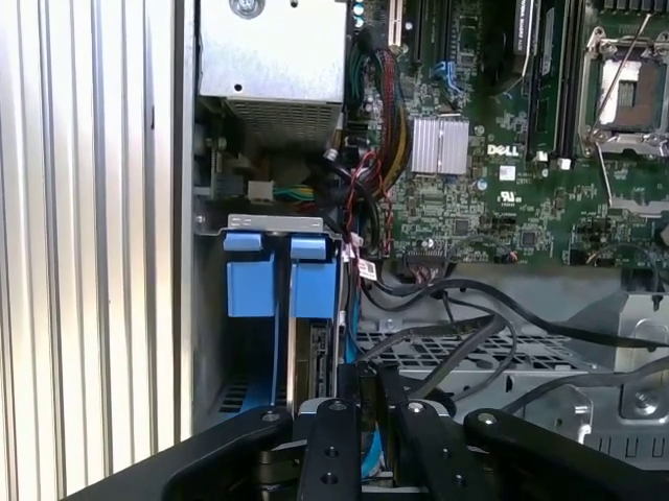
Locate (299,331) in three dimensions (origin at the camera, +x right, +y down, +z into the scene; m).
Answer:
(-0.017, 0.037, 0.205)

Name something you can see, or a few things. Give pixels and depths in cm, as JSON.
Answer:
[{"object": "disk", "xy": [315, 356], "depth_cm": 20.6}, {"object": "motherboard", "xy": [491, 177], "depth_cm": 33.5}]

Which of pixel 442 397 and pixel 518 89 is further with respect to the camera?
pixel 518 89

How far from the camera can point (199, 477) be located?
0.086 meters

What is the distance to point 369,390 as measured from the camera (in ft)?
0.453

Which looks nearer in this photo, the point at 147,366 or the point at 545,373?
the point at 545,373

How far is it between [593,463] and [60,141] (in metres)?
0.392

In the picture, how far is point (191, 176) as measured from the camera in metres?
0.177

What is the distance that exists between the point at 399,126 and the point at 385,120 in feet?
0.033

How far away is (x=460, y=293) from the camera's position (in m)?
0.355

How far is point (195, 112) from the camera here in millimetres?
179

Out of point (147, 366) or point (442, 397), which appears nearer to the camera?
point (442, 397)

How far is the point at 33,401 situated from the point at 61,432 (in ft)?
0.116

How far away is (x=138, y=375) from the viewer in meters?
0.353

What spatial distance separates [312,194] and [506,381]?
0.577 ft

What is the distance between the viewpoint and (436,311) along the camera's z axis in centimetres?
35.4

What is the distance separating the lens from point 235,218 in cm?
19.2

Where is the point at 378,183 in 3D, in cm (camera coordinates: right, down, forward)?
(2.9, -4.7, 26.9)
